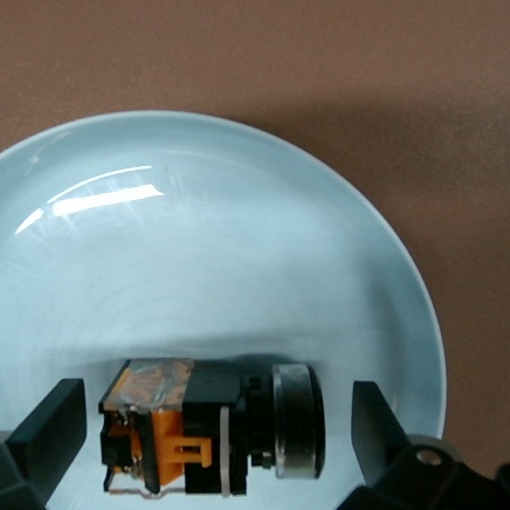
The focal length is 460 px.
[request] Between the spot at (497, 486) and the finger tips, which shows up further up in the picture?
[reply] the finger tips
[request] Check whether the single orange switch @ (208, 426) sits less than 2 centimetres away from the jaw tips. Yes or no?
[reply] no
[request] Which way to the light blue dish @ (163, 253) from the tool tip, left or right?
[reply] left
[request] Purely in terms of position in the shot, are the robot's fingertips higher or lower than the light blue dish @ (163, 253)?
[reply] lower
